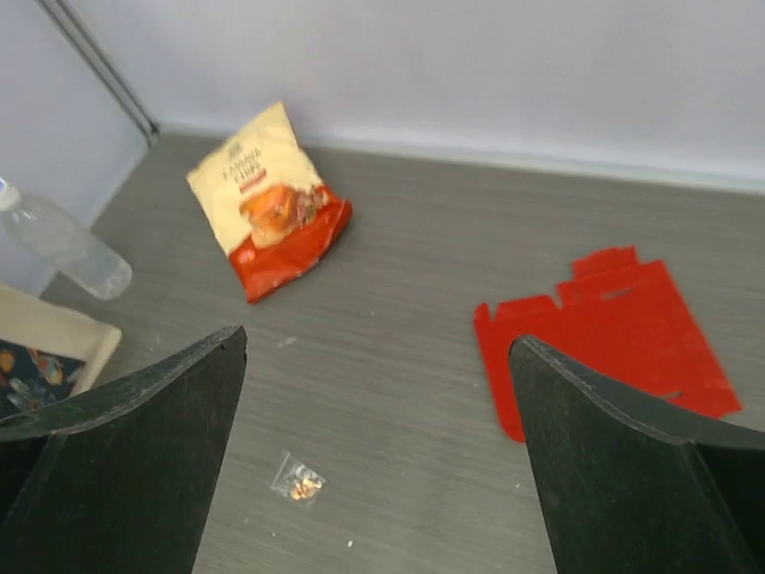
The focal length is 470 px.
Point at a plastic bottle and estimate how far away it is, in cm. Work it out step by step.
Pixel: (60, 239)
Edges: (45, 258), (73, 219)
Size in the image = √((73 − 45)² + (258 − 219)²) = 48 px
Physical size ≈ 6.0 cm
Distance from the camera = focal length × physical size / size in the image = 470 × 6.0 / 48 = 58.8 cm
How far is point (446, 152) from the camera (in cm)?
69.2
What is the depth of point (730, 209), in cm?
55.6
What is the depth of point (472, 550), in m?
0.431
